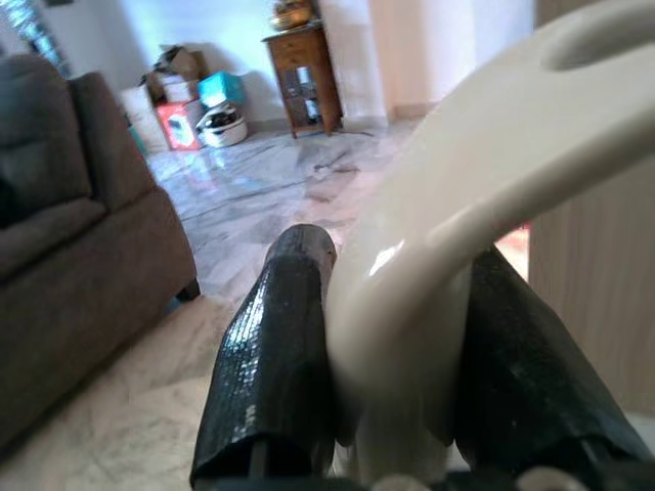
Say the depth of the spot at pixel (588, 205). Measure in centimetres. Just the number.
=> 61.4
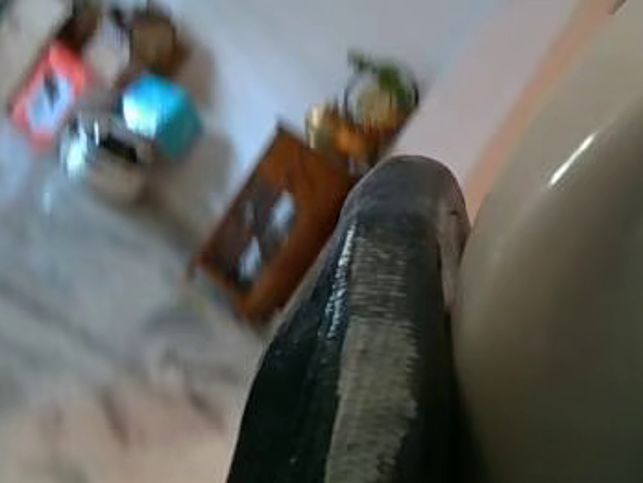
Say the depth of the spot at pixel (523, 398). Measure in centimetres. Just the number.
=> 5.9
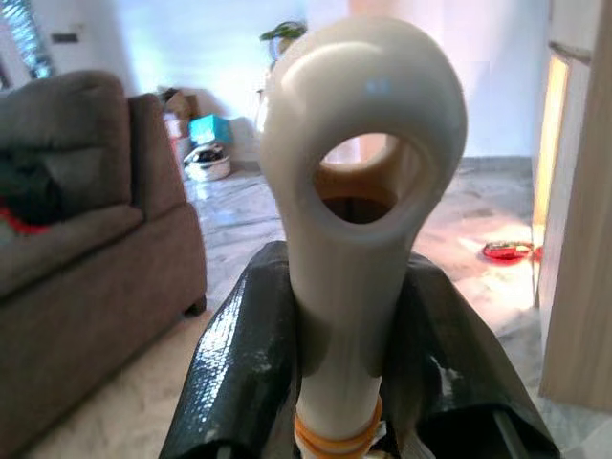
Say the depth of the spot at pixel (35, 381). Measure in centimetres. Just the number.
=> 90.2
